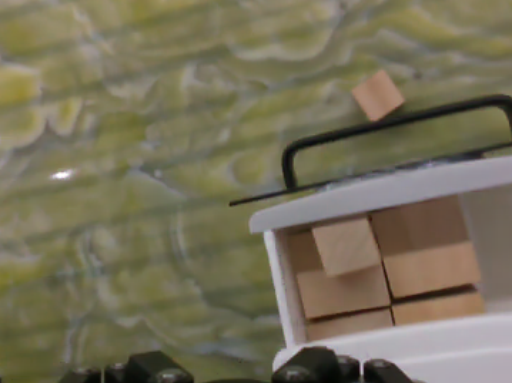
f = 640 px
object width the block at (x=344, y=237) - 3cm
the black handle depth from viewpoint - 35cm
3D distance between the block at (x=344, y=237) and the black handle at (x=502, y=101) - 11cm
